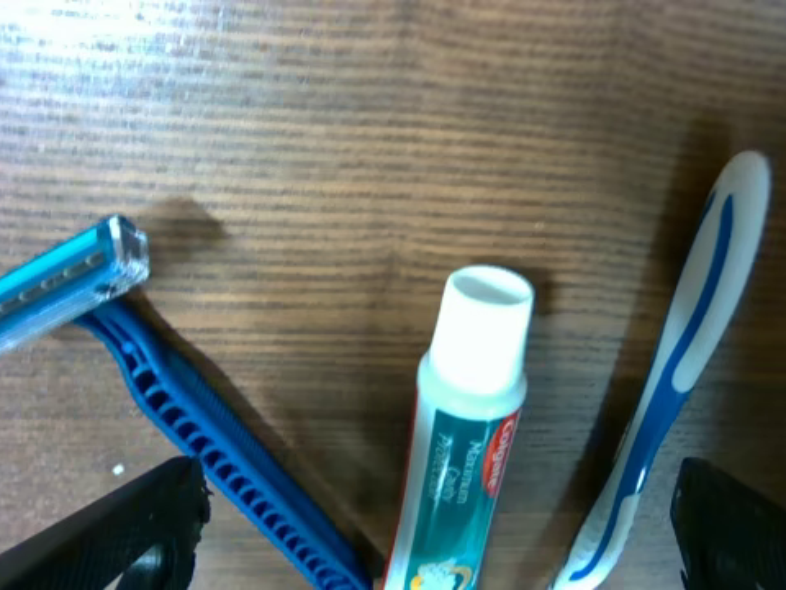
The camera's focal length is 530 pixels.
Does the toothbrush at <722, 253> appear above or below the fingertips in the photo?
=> above
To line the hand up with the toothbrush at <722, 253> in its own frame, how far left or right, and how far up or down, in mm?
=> 54 right, 36 up
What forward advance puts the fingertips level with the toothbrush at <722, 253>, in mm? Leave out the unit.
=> 23
